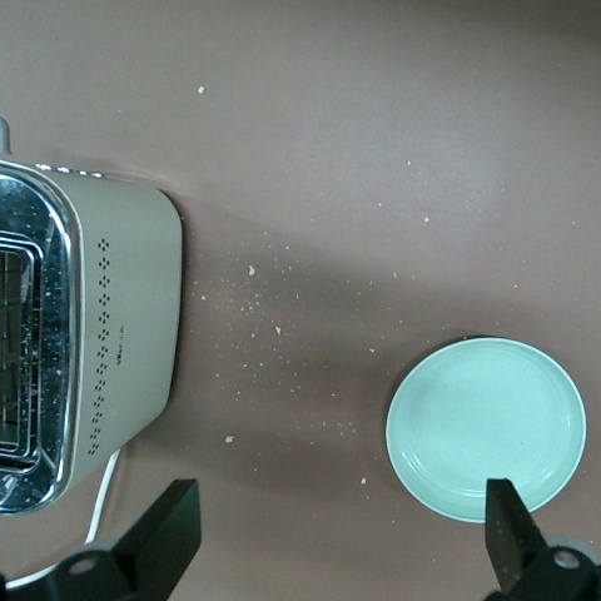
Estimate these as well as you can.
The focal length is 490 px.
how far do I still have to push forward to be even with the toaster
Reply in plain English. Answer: For the fingertips to be even with the toaster, the arm must advance 0.158 m.
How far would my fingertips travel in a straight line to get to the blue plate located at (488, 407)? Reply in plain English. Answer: The gap from the gripper tips to the blue plate is around 0.363 m.
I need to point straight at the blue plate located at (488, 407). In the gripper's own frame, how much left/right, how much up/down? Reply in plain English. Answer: The alignment correction needed for the blue plate located at (488, 407) in the tool frame is 0.128 m right and 0.072 m down.
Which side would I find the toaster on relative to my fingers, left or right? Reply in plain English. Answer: Measured against the claw, the toaster lies left.
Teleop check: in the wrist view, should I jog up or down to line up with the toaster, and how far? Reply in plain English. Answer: The up/down offset of the toaster from the tool axis, in the gripper frame, is 0.085 m up.
